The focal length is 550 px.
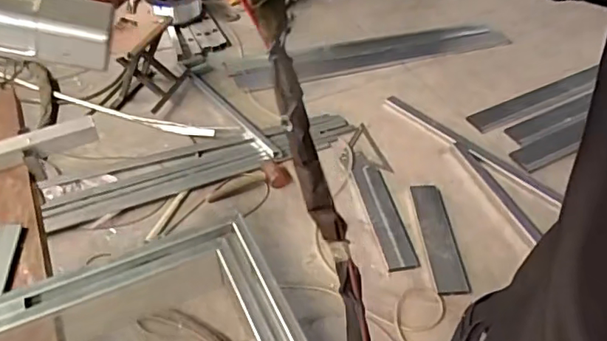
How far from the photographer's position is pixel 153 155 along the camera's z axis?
1.999 meters

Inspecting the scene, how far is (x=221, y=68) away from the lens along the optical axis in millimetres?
2408

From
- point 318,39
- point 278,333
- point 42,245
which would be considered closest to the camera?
point 278,333

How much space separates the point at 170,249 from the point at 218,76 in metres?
1.616

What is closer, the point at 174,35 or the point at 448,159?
the point at 448,159

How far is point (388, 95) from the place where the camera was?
2.231 m

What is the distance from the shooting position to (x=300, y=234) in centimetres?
172.7

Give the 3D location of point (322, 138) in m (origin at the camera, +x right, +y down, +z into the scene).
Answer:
(0.071, -0.121, 2.053)

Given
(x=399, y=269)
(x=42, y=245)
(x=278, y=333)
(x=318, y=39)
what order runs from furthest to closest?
(x=318, y=39)
(x=399, y=269)
(x=42, y=245)
(x=278, y=333)

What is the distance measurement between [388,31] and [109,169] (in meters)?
1.358

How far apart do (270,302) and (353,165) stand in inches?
48.78

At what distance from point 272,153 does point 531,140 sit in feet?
3.086

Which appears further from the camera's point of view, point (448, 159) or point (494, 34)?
point (494, 34)

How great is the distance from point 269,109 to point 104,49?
5.951ft

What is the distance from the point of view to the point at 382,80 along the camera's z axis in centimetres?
230.3

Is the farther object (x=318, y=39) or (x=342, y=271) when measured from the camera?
(x=318, y=39)

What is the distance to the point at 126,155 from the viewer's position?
201.6cm

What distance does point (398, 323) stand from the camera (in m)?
1.531

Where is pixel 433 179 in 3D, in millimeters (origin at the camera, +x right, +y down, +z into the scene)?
(455, 32, 1911)

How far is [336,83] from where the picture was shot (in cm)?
227.9

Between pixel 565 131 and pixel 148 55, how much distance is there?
161.4 centimetres

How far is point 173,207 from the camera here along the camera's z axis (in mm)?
1830

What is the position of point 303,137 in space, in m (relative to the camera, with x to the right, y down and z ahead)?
(-0.001, -0.055, 0.910)
